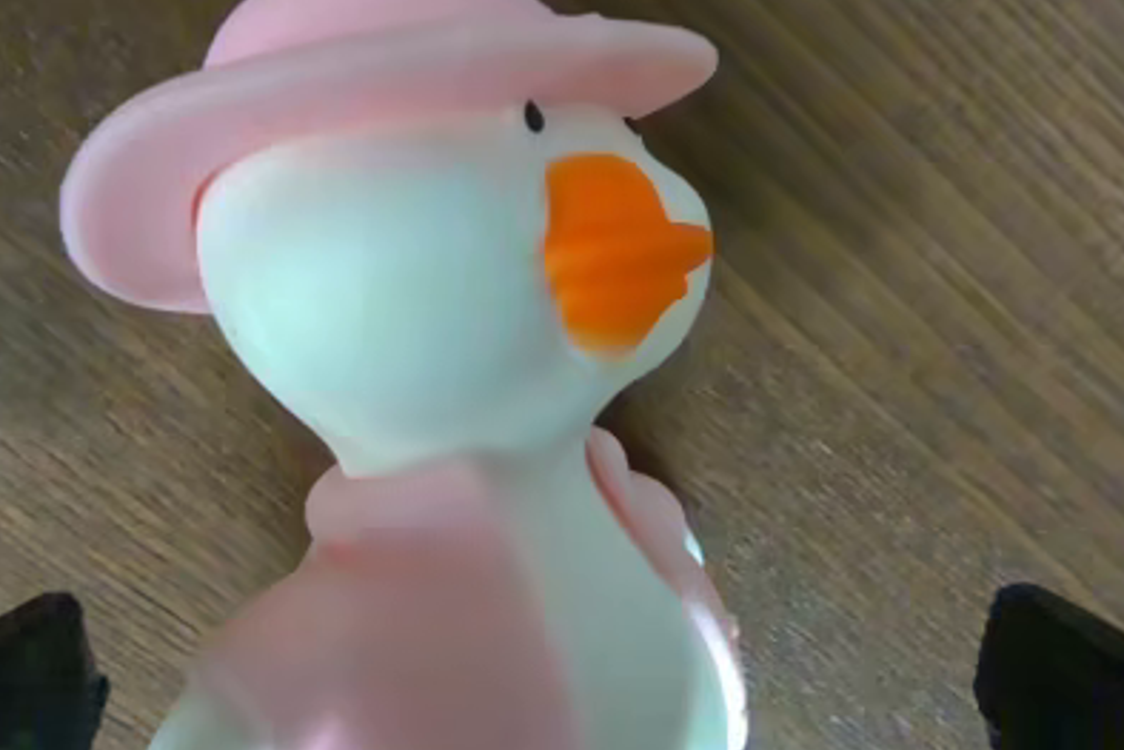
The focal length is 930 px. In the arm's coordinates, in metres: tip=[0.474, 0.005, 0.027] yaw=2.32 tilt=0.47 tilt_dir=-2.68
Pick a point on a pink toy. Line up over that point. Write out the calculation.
Pink toy: pixel (383, 192)
Spot straight below the gripper: (539, 640)
Offset right in the image ≈ -0.016 m
Offset up in the image ≈ 0.045 m
Image right, in the arm's axes = (cos(yaw), sin(yaw)) = (cos(2.32), sin(2.32)) = (-0.681, 0.732)
Image up, in the arm's axes = (-sin(yaw), cos(yaw)) = (-0.732, -0.681)
Move = offset right * image right + offset up * image up = -0.016 * (-0.681, 0.732) + 0.045 * (-0.732, -0.681) = (-0.022, -0.042) m
Target = tip + move = (0.474, 0.005) + (-0.022, -0.042) = (0.452, -0.037) m
Distance to move = sqrt((-0.022)^2 + (-0.042)^2) = 0.047 m
Lined up to begin with (within 0.02 m)? 0.047 >= 0.02, so no
